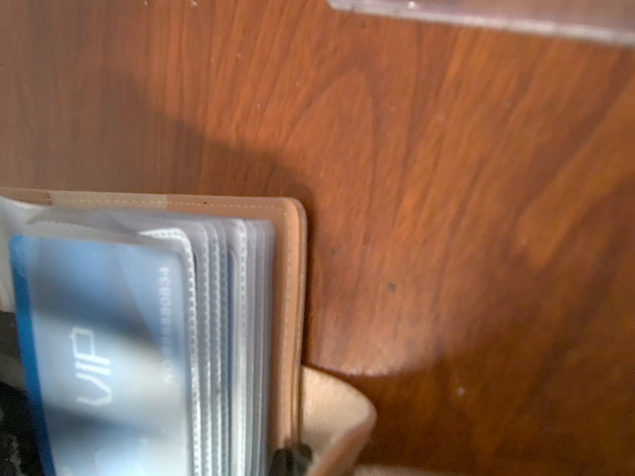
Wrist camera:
Turning the camera which way, left or right, would fail to move the blue credit card seen at x=100, y=295 toward the centre of the frame? -> Right.
Which side of the image centre has room free of the blue credit card seen at x=100, y=295, right or left? -> Right.
